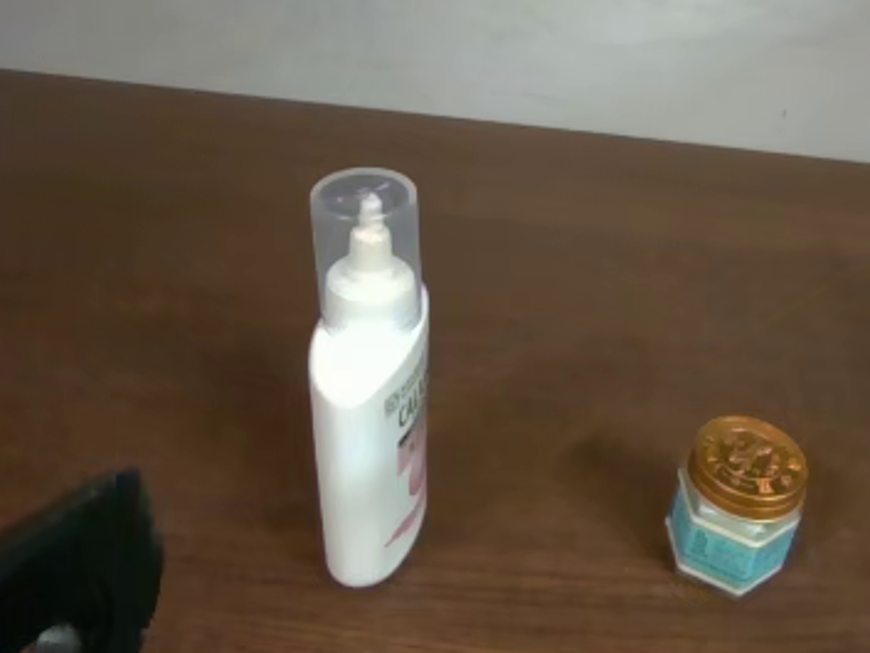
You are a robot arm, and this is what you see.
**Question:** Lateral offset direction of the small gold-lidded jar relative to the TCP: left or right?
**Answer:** Pretty sure it's right.

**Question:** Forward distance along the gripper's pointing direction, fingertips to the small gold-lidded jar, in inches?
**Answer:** Still 4.8 inches.

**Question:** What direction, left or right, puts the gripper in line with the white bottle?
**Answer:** For the white bottle, it's left.

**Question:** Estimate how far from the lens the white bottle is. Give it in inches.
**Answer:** Estimated at 8.9 inches.

